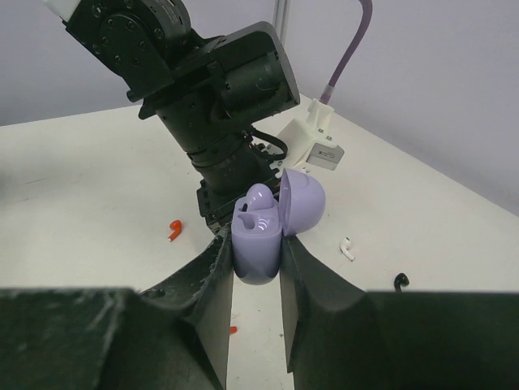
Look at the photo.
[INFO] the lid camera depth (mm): 122
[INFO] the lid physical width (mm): 18
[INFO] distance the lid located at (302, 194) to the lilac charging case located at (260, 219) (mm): 21
